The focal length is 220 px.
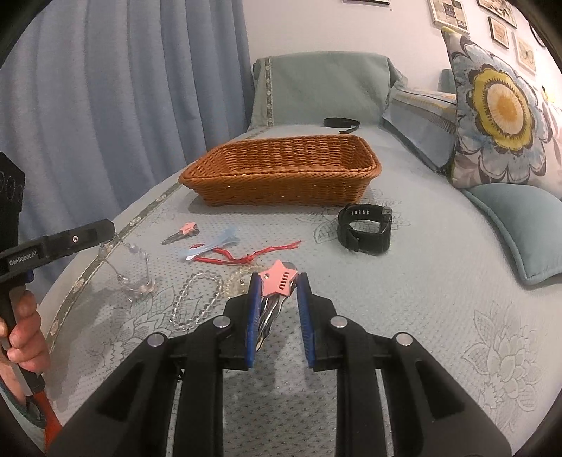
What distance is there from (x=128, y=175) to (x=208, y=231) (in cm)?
44.6

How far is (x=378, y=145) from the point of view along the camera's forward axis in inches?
23.01

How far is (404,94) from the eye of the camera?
734 mm

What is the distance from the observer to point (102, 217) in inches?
17.52

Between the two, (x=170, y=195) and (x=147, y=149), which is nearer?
(x=170, y=195)

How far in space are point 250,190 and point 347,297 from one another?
0.189 metres

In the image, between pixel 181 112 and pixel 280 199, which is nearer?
pixel 280 199

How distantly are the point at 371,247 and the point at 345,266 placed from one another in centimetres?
3.3

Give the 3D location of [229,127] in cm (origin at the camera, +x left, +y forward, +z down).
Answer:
(26.5, 100.3, -51.4)

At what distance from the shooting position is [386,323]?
5.82 inches

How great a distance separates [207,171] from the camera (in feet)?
1.183

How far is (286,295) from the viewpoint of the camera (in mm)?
115

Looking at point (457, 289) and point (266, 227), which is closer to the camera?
point (457, 289)

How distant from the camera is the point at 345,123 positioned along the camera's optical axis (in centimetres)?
93.5

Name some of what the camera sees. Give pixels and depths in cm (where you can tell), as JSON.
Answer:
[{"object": "flowered pillow", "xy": [502, 112]}, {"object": "brown wicker basket", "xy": [281, 190], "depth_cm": 28.0}, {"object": "clear bead necklace", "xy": [197, 302]}, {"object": "clear bead bracelet", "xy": [131, 271]}, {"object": "black watch", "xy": [365, 229]}, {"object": "red cord", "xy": [251, 257]}]

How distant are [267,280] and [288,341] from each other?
0.207ft

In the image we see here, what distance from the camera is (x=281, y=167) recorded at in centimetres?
41.1

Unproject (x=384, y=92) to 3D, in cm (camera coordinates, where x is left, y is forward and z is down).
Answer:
(-55.3, 89.0, -72.2)
